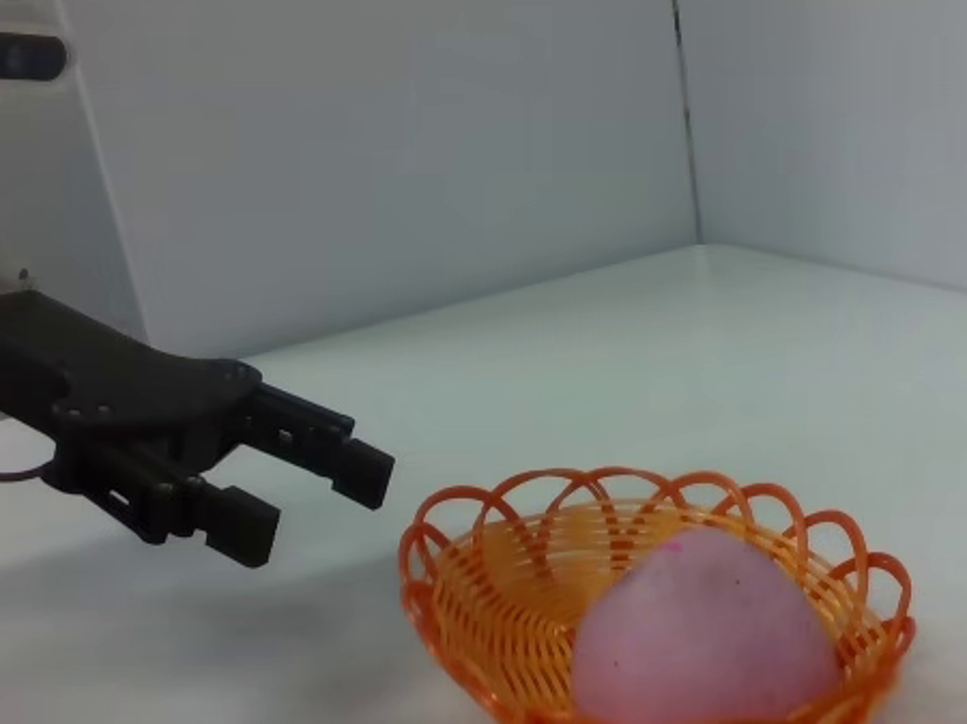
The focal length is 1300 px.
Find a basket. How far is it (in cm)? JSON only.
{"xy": [495, 596], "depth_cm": 40.4}
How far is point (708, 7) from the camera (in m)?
0.851
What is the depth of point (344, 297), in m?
0.845
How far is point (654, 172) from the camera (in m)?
0.907
